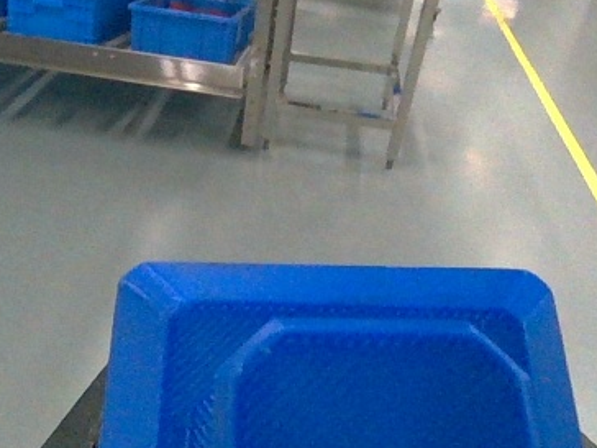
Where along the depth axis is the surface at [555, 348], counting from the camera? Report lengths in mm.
75 mm

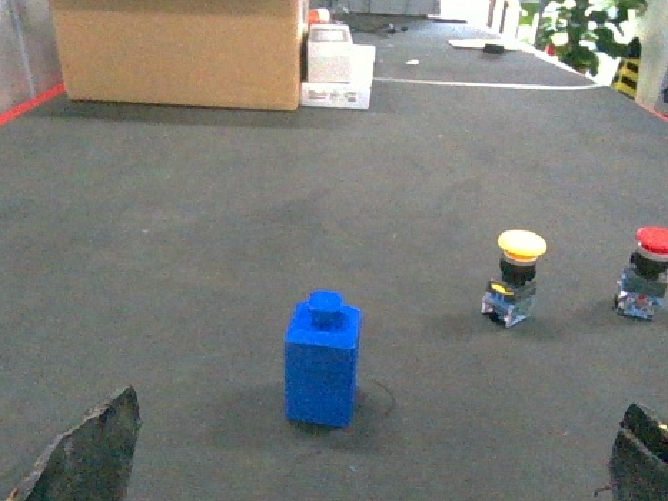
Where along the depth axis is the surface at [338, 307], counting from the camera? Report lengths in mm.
366 mm

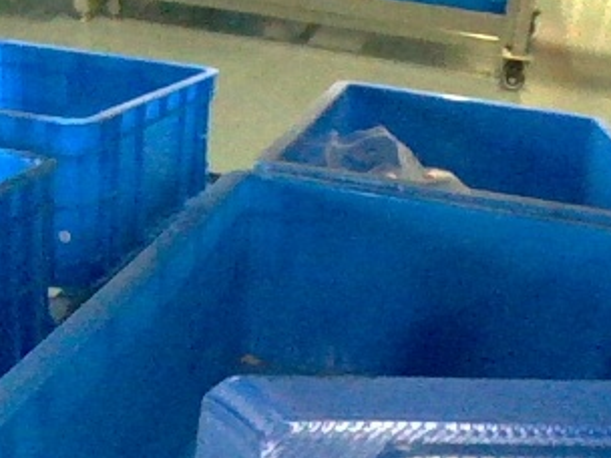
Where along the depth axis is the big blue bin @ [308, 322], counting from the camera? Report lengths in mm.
643 mm

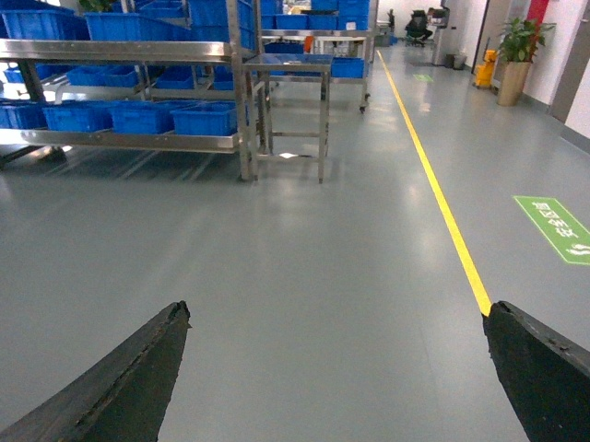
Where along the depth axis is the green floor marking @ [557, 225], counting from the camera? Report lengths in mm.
2112 mm

